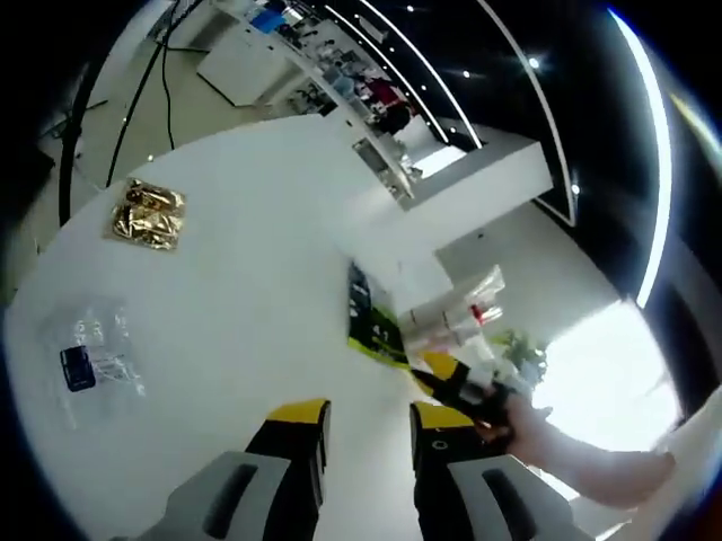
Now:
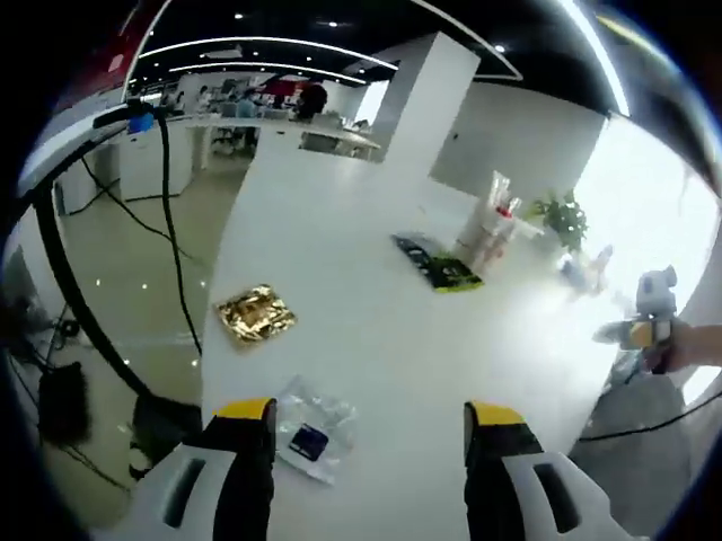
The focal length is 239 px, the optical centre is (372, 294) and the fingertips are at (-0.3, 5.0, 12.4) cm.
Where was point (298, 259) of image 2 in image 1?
[239, 205]
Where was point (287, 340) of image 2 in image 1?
[149, 259]
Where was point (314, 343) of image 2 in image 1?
[168, 283]
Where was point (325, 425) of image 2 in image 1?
[99, 368]
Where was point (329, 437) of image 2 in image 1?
[97, 383]
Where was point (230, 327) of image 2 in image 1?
[122, 205]
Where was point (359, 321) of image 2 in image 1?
[233, 303]
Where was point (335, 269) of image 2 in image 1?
[263, 241]
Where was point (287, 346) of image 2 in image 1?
[144, 264]
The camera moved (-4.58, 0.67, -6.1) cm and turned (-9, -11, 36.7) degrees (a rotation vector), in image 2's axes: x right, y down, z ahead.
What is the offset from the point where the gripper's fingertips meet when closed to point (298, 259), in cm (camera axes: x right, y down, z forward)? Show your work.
Match in image 1: (239, 205)
Lens distortion: too large to triangulate
Depth by eye ~ 28.2 cm
Right of the camera ~ -9.1 cm
Down from the camera ~ -4.3 cm
Offset = (right, down, depth) - fingertips = (-9.1, -4.3, 28.2) - (-0.3, 5.0, 12.4) = (-8.8, -9.3, 15.8) cm
Is that point where the fingertips would close? no
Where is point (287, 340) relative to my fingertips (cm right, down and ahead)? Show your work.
Match in image 1: (149, 259)
Lens distortion: too large to triangulate
Depth by eye ~ 19.5 cm
Right of the camera ~ -7.4 cm
Down from the camera ~ 4.0 cm
Offset = (right, down, depth) - fingertips = (-7.4, 4.0, 19.5) - (-0.3, 5.0, 12.4) = (-7.1, -1.0, 7.1) cm
Is that point where the fingertips would close? no
